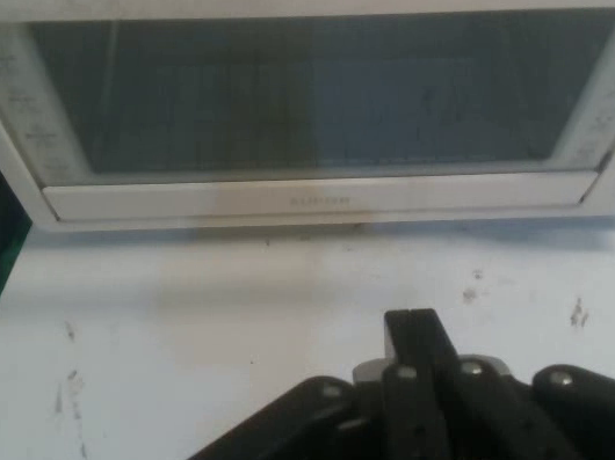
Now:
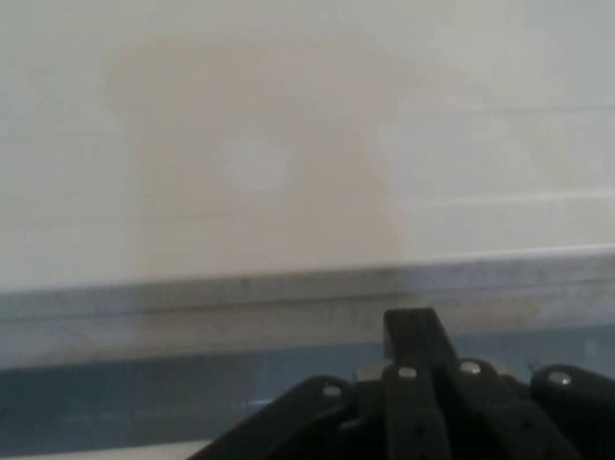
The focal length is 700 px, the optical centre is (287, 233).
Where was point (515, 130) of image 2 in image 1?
out of view
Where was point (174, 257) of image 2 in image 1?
out of view
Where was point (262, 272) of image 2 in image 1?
out of view
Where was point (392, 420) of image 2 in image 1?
on the gripper
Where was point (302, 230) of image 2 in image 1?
out of view
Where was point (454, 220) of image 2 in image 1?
out of view
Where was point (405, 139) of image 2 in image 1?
out of view
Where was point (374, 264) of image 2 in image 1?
out of view
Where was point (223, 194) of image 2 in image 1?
out of view
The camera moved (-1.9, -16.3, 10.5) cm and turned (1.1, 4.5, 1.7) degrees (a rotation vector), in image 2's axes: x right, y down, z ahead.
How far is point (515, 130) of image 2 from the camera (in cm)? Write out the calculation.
In image 1: out of view, so can't triangulate
Depth ≈ 23.3 cm
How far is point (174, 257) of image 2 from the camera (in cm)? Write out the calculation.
In image 1: out of view, so can't triangulate
Depth ≈ 19.8 cm
